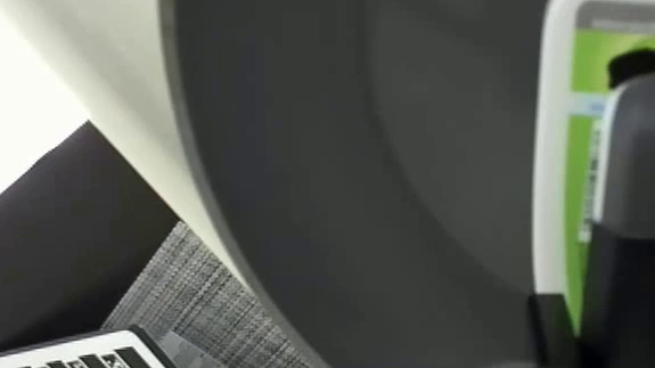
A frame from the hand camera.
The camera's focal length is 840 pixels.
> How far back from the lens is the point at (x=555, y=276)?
17 centimeters
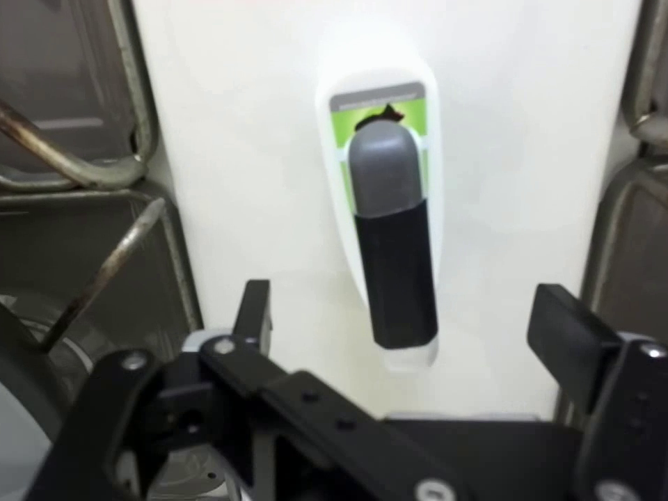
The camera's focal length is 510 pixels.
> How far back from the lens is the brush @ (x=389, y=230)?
14 centimeters
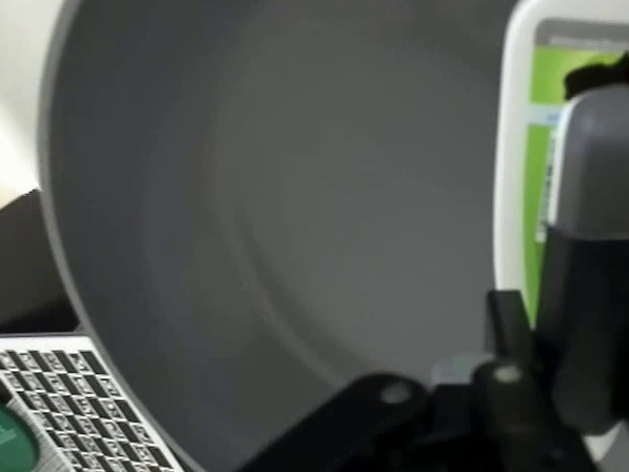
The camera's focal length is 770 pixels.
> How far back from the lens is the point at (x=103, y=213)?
21 centimeters
